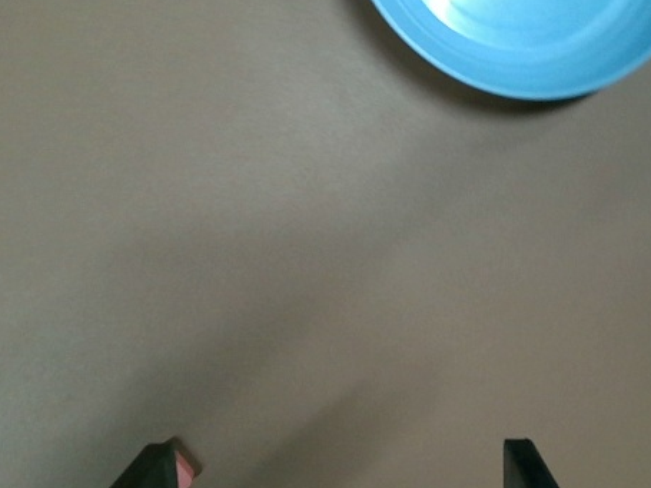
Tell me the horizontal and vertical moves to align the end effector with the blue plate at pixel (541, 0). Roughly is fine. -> Correction is 10 cm to the right and 17 cm up.
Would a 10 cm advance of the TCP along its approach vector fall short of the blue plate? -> yes
